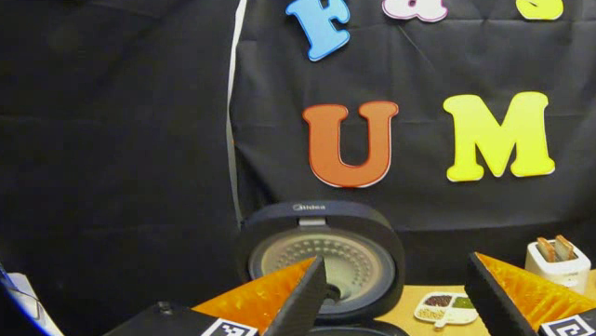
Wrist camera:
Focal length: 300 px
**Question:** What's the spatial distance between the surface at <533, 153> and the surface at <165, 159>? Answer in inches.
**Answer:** 43.9 in.

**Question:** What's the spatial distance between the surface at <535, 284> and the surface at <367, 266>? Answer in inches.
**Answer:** 11.6 in.

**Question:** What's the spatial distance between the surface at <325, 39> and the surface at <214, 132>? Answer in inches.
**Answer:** 20.5 in.

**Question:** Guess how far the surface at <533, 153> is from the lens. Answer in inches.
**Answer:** 25.4 in.

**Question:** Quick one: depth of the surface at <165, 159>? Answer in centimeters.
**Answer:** 89.4 cm.

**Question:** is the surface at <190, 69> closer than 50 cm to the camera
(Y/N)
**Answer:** N.

